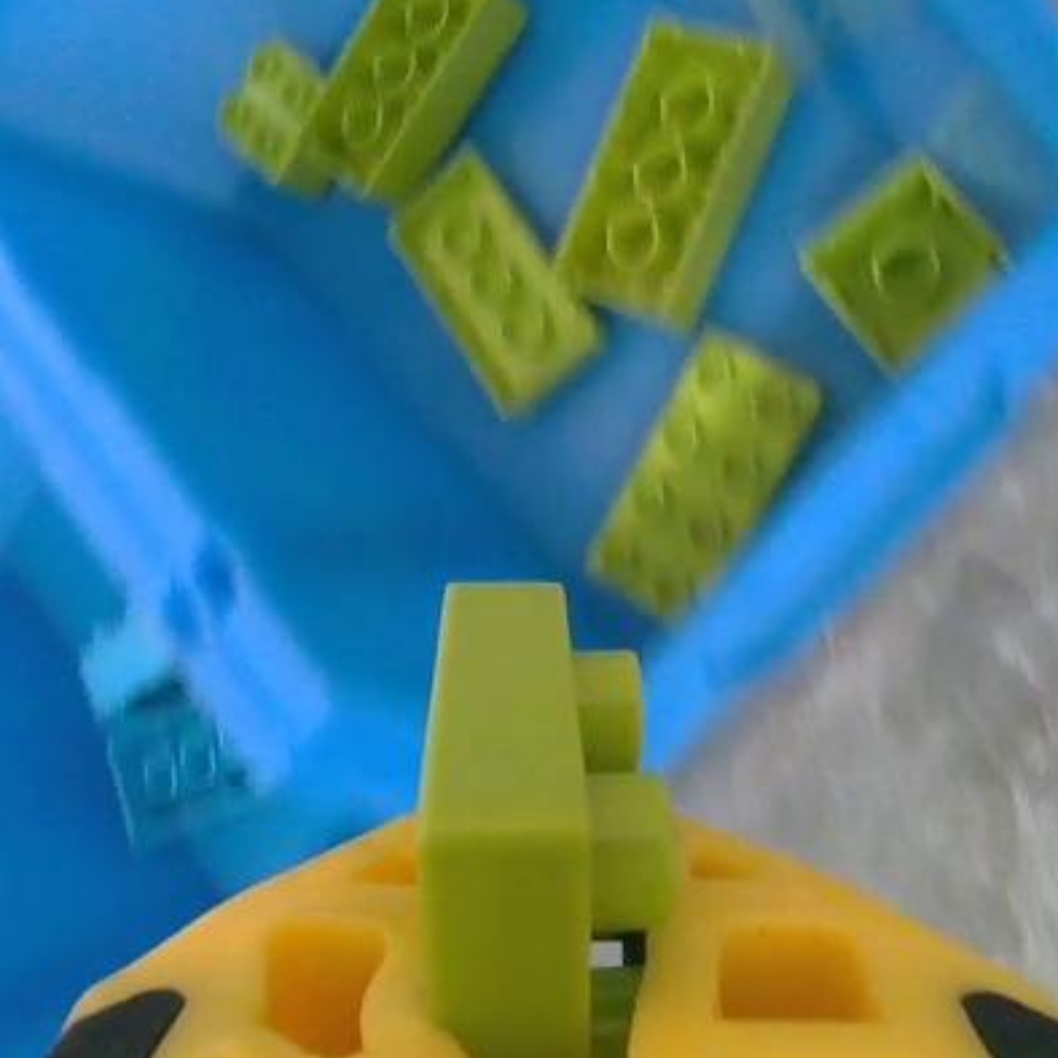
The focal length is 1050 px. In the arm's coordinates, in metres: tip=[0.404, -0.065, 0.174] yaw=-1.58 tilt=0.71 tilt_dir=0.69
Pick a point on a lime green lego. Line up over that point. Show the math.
Lime green lego: pixel (696, 122)
Where the gripper would land: (918, 681)
Offset right in the image ≈ -0.040 m
Offset up in the image ≈ 0.126 m
Image right, in the arm's axes = (cos(yaw), sin(yaw)) = (cos(-1.58), sin(-1.58)) = (-0.009, -1.000)
Image up, in the arm's axes = (-sin(yaw), cos(yaw)) = (1.000, -0.009)
Move = offset right * image right + offset up * image up = -0.040 * (-0.009, -1.000) + 0.126 * (1.000, -0.009) = (0.126, 0.039) m
Target = tip + move = (0.404, -0.065) + (0.126, 0.039) = (0.530, -0.026) m
Length of the move = sqrt(0.126^2 + 0.039^2) = 0.132 m
Lined up already (within 0.02 m)? 0.132 >= 0.02, so no
